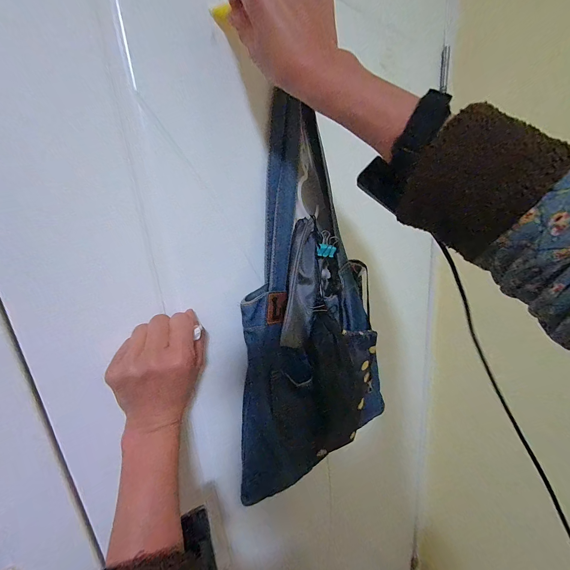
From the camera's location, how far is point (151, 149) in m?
0.278

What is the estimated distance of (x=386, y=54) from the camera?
18.34 inches

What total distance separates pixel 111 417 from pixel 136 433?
60 mm

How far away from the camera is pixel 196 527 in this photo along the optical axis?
0.267 metres

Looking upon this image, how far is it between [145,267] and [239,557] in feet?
3.863

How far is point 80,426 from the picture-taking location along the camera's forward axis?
0.278m

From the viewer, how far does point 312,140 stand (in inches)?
15.46

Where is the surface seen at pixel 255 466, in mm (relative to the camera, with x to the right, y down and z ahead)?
(-44, 270, 412)

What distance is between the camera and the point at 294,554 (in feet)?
3.509

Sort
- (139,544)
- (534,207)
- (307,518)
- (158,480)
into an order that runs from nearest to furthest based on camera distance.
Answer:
(534,207) < (139,544) < (158,480) < (307,518)

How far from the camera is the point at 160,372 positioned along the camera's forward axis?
252mm

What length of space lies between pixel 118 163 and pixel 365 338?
0.400 metres

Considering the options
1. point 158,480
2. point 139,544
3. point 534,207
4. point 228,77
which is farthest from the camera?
point 228,77

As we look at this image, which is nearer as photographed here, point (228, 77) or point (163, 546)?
point (163, 546)

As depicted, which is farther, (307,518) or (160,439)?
(307,518)

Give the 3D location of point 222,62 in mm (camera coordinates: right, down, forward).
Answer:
(-69, -243, 304)

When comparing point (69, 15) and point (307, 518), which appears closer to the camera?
point (69, 15)

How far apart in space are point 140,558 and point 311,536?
4.005ft

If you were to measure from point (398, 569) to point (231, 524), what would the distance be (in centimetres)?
69.3

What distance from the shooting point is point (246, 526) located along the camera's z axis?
1037mm

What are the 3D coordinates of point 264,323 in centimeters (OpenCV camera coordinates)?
(-2.6, 4.9, 35.0)

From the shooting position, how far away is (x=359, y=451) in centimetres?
123.5

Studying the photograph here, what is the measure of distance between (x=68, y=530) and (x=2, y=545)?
0.064 metres
